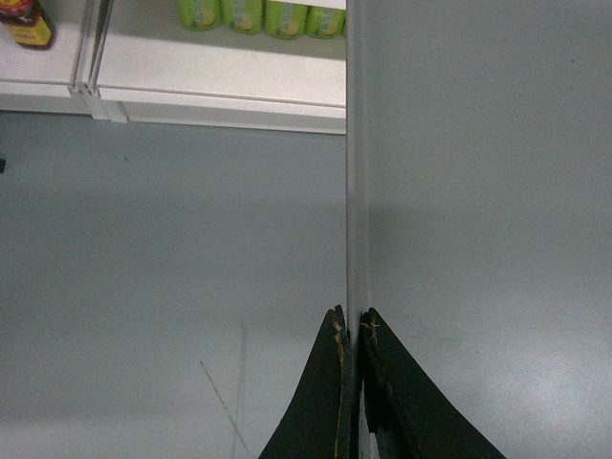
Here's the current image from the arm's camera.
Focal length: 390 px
Seen from the camera, the low white shelf board at column 221, row 81 lies at a depth of 90 cm.
Seen from the camera, point column 485, row 77 lies at a depth of 14 cm.
Seen from the camera, point column 576, row 173 lies at a depth of 13 cm.
Seen from the camera, the tray at column 477, row 191 lies at a depth of 12 cm.
Seen from the camera, point column 392, row 324 lies at a depth of 11 cm.
